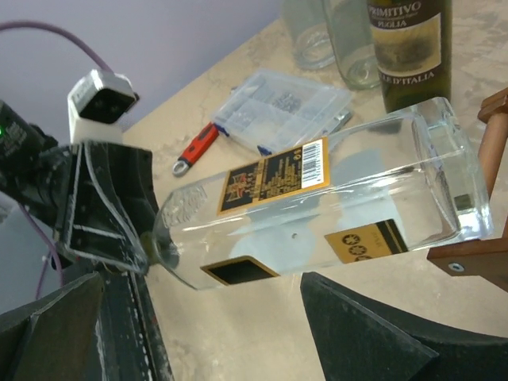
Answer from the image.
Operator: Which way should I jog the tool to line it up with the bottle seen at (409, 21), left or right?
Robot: The bottle seen at (409, 21)? right.
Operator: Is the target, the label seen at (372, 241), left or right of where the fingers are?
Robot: Right.
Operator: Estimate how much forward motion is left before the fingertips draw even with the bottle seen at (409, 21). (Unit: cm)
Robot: Close to 27.4 cm.
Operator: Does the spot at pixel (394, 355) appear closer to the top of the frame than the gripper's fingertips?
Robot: No.
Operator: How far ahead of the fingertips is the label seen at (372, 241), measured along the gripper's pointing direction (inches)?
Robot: Roughly 1.5 in.
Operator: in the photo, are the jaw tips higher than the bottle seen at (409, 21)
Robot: No.
